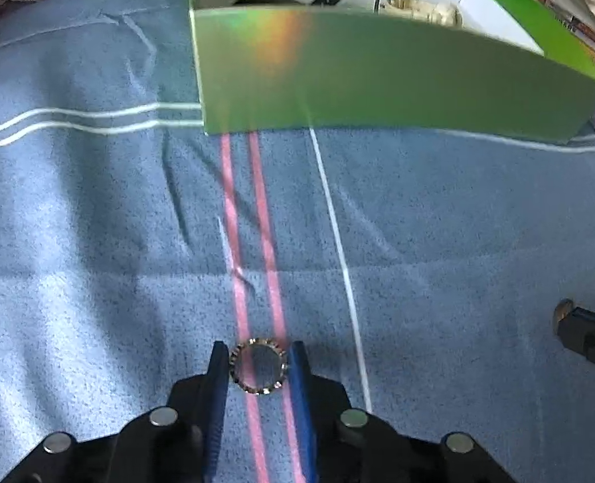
Q: pixel (21, 449) further from lens than pixel (260, 152)
A. Yes
B. No
A: B. No
Q: which one closer to camera, pixel (96, 328) or pixel (344, 429)?
A. pixel (96, 328)
B. pixel (344, 429)
A: B. pixel (344, 429)
Q: Hey, which is nearer the camera, pixel (542, 177) or pixel (350, 25)?
A. pixel (542, 177)
B. pixel (350, 25)
A: B. pixel (350, 25)
